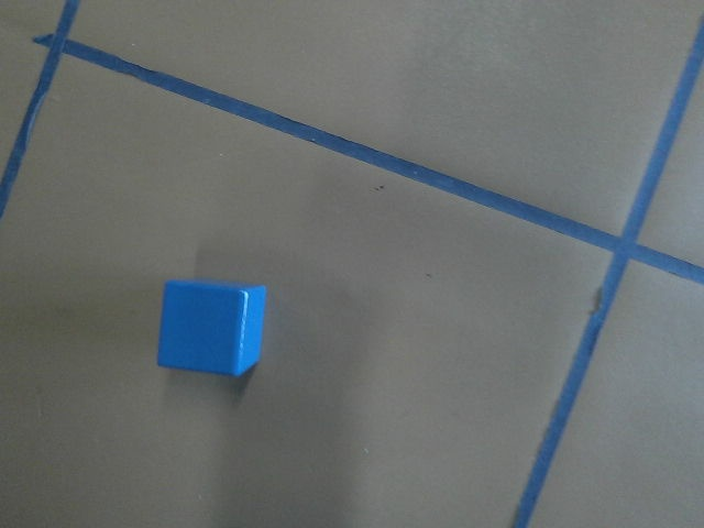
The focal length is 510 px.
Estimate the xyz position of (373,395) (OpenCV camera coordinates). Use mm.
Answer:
(14, 90, 343)

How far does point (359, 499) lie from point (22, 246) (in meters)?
0.293

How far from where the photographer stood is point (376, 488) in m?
0.345

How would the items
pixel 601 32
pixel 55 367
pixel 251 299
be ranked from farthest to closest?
pixel 55 367
pixel 601 32
pixel 251 299

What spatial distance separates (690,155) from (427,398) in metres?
0.232

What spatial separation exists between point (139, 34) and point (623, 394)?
0.404 metres

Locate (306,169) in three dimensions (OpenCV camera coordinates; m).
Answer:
(-0.031, -0.062, 0.341)

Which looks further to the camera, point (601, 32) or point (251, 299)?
point (601, 32)

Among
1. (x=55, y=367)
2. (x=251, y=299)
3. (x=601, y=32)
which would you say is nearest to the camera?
(x=251, y=299)

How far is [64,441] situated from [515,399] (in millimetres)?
315

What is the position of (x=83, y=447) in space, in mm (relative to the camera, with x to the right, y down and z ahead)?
(-190, 131, 357)

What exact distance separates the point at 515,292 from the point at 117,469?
30.1 cm

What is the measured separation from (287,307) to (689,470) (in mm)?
286

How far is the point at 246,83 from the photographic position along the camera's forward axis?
13.47 inches

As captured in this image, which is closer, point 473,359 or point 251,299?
point 251,299

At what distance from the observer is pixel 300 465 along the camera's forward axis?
0.348 meters

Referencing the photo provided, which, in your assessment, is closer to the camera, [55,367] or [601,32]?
[601,32]

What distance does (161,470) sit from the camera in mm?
354

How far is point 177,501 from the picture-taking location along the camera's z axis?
35.4 centimetres

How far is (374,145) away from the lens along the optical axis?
1.107 ft

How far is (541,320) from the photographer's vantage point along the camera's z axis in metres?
0.334

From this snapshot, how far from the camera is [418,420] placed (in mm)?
342

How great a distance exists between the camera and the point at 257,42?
0.341 meters
